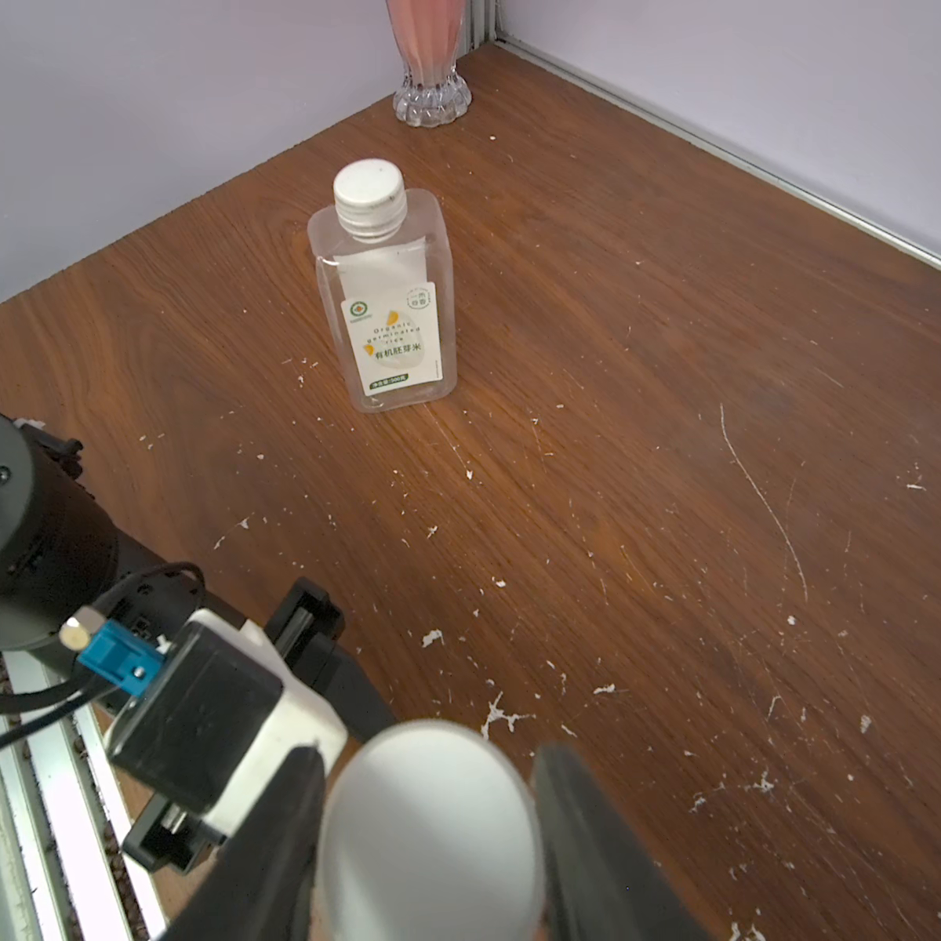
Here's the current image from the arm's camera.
How far should the jaws open to grab the white cap at x=368, y=184?
a. 0.04 m
b. 0.06 m
a. 0.04 m
Give me the depth of the white cap at x=368, y=184.
a. 0.29 m
b. 0.08 m
c. 0.58 m
d. 0.15 m
a. 0.29 m
